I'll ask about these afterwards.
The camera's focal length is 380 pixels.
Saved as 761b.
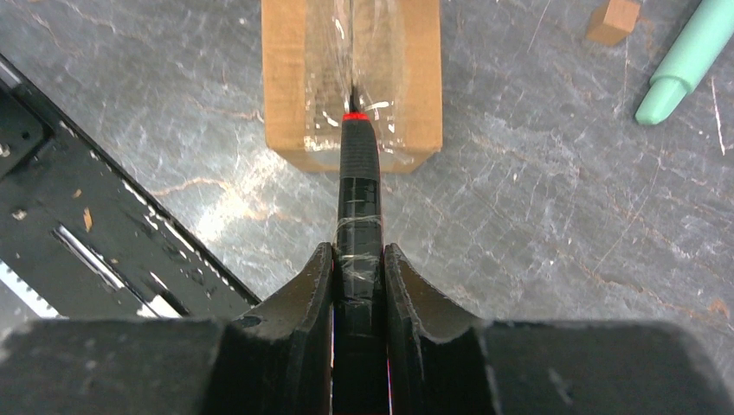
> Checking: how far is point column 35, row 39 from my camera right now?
31.4 centimetres.
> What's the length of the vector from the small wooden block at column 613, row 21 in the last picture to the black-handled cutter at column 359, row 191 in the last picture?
29.9 centimetres.
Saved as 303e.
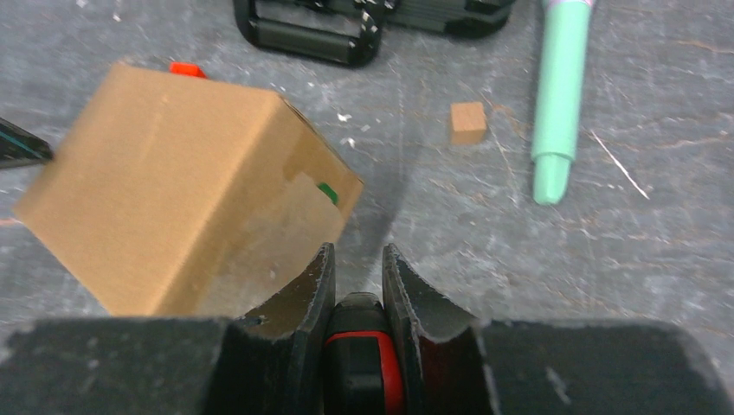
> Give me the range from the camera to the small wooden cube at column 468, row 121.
29.5 centimetres.
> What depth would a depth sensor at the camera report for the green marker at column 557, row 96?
28.9 centimetres.
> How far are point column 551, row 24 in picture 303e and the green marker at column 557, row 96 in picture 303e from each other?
6.8 centimetres.
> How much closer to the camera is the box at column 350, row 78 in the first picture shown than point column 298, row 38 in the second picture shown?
13.0 centimetres.
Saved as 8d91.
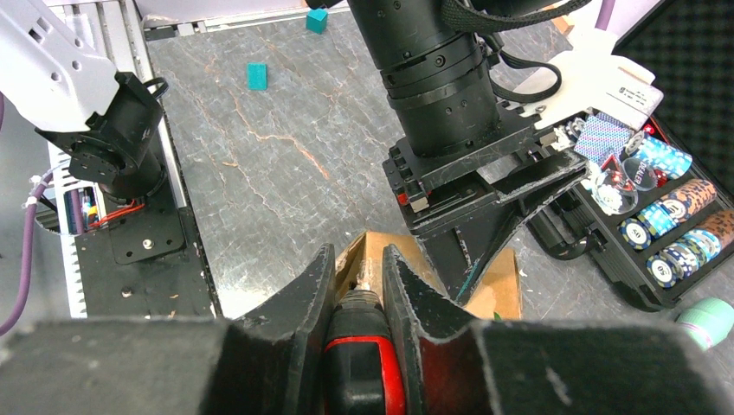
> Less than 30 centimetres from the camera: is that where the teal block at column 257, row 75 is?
No.
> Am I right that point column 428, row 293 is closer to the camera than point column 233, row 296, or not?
Yes.
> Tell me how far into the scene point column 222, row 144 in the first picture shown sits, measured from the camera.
31.6 centimetres.
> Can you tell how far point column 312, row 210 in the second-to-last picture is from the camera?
20.3 centimetres.
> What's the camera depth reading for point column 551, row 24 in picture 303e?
30.8 centimetres.
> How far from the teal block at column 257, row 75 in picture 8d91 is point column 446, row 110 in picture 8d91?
39.3 centimetres.
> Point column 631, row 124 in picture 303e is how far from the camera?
30.9 centimetres.
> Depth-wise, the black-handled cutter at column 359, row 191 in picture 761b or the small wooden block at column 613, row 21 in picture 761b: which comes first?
The black-handled cutter.
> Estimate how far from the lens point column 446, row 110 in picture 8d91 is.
20.2 centimetres.
